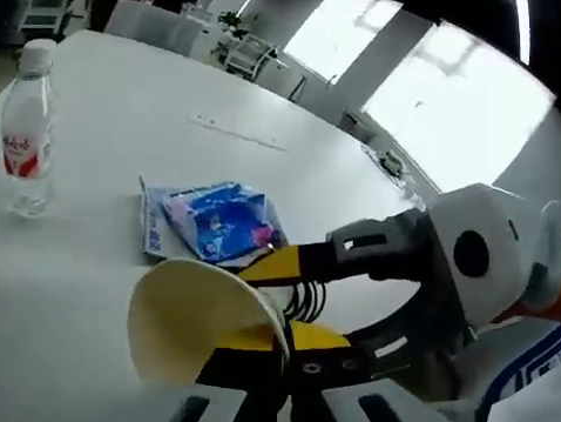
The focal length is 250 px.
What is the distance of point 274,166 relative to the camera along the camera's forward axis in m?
0.573

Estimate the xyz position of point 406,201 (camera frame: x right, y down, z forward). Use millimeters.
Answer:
(738, -57, 1322)

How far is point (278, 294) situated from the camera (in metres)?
0.311

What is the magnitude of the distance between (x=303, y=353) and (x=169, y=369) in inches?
3.23

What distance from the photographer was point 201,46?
2602 millimetres

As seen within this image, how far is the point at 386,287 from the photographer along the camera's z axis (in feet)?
1.623

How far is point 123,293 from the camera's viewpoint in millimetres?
193

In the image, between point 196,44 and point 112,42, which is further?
point 196,44

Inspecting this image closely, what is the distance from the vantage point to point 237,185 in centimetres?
37.2

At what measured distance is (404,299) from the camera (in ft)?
1.655

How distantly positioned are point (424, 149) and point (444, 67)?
1086mm

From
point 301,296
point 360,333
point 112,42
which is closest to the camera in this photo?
point 360,333

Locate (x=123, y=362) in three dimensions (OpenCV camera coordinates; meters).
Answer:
(-0.133, 0.127, 0.149)

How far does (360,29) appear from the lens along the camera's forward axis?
289.6cm

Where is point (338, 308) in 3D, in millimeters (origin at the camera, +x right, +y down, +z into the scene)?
(90, 152, 359)

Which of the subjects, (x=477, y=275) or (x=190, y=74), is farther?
(x=190, y=74)

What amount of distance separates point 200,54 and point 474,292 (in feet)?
11.558

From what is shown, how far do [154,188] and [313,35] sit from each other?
4541mm

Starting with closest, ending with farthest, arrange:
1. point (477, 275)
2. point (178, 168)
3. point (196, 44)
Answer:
point (477, 275) < point (178, 168) < point (196, 44)

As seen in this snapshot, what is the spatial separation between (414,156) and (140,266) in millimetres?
2811

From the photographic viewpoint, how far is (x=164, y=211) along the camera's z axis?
279 millimetres

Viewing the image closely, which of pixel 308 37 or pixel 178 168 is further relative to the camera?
pixel 308 37

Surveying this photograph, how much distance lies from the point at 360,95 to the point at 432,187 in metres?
1.500
